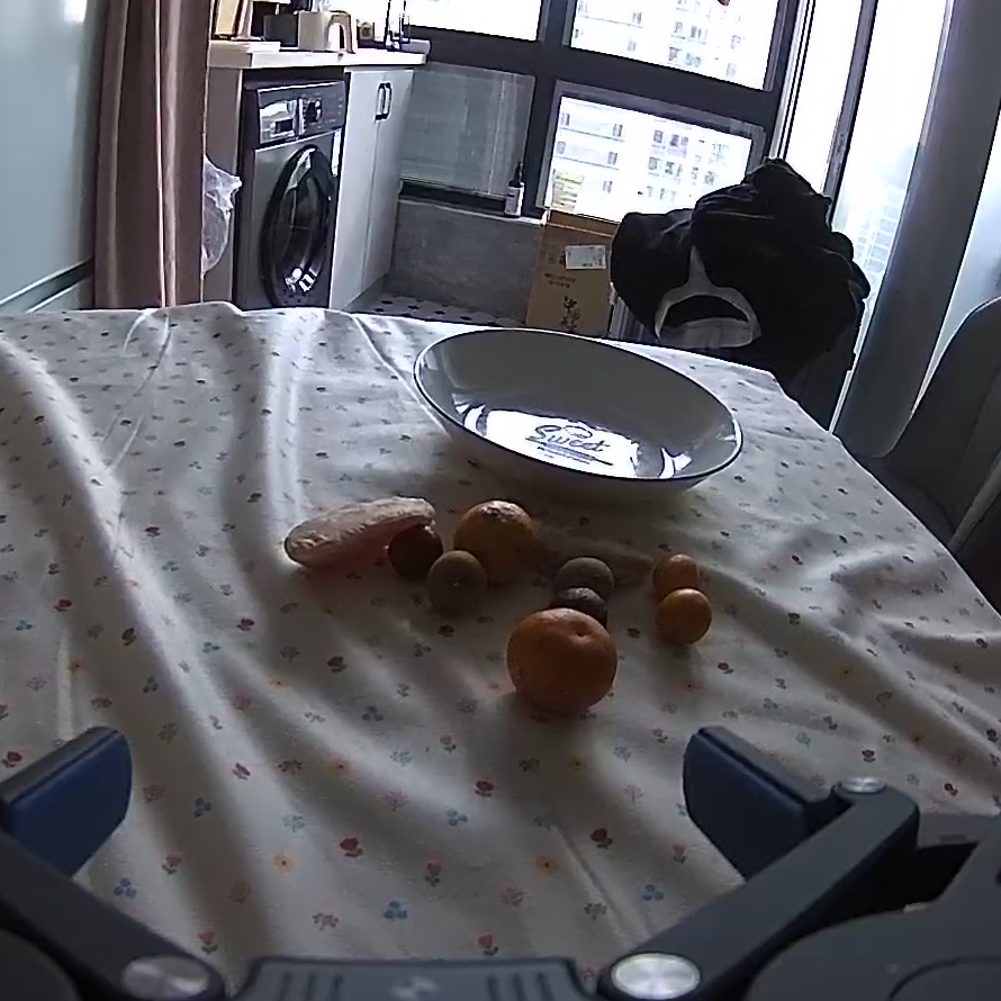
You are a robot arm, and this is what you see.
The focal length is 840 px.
the bowl or the small orange at pixel (562, 655) farther away - the bowl
estimated width of the small orange at pixel (562, 655) - 42 mm
measured distance the bowl at pixel (580, 415) to the small orange at pixel (562, 655) - 277 mm
